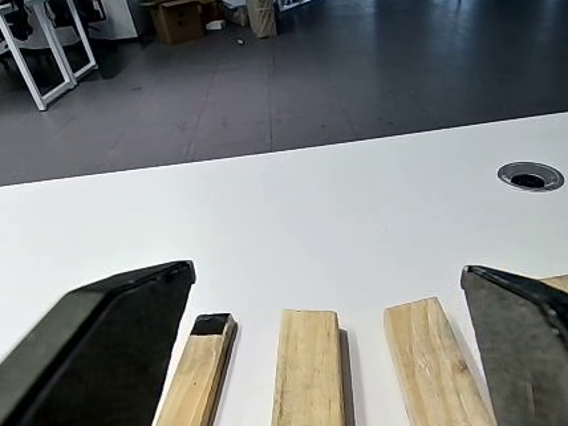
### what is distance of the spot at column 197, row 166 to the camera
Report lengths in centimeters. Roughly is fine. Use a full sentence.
Relative to the camera, the spot at column 197, row 166 sits at a depth of 48 centimeters.

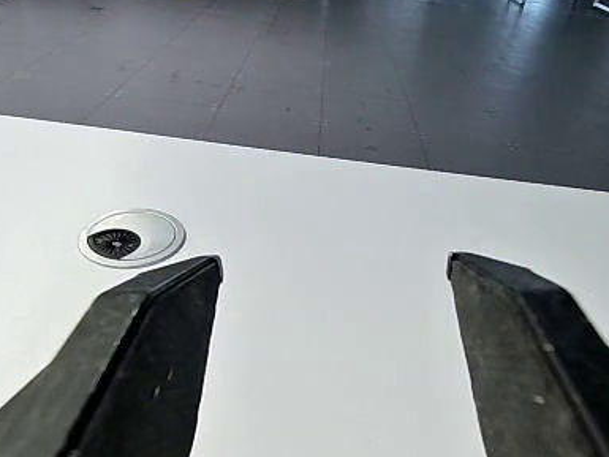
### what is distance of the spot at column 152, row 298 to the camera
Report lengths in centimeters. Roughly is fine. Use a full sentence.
Relative to the camera, the spot at column 152, row 298 sits at a depth of 7 centimeters.

